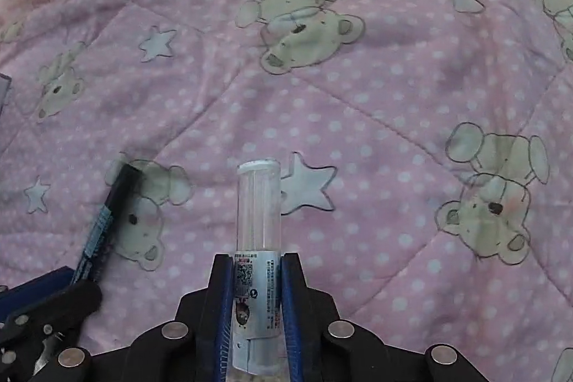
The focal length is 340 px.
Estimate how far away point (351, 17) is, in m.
0.151
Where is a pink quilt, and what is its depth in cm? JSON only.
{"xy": [454, 31], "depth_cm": 13.1}
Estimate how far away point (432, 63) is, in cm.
13.3
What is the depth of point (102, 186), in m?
0.181
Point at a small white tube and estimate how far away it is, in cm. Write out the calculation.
Pixel: (258, 237)
Edges: (235, 267), (280, 267)
Apparent span = 280 - 235 = 45 px
Real span: about 1.6 cm
Distance = focal length * real span / apparent span = 340 * 1.6 / 45 = 12.1 cm
